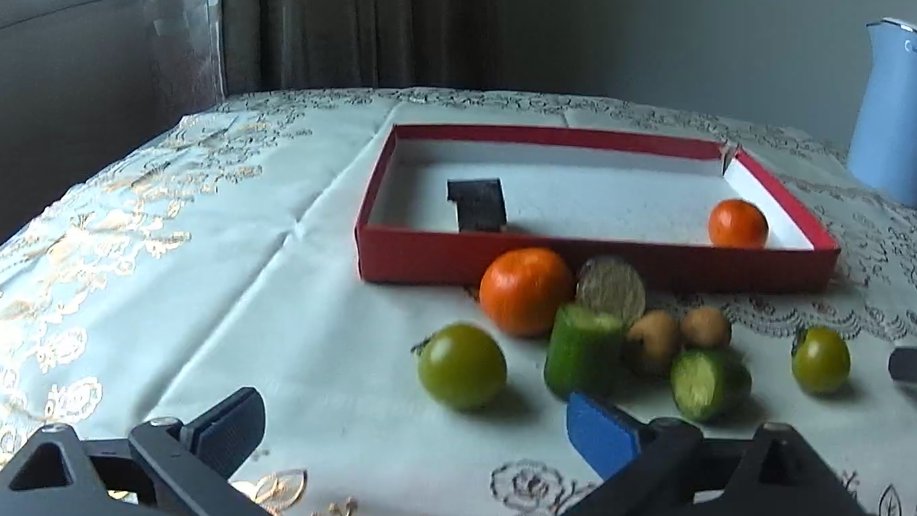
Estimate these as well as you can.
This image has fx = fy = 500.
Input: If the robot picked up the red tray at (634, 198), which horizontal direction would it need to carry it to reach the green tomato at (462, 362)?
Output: left
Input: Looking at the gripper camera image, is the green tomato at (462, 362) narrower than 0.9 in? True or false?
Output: false
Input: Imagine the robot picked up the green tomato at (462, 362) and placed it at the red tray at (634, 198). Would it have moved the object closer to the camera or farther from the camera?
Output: farther
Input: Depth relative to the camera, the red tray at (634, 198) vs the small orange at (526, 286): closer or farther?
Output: farther
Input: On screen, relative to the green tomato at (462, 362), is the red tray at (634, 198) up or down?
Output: up
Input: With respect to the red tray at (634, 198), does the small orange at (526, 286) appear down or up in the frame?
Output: down
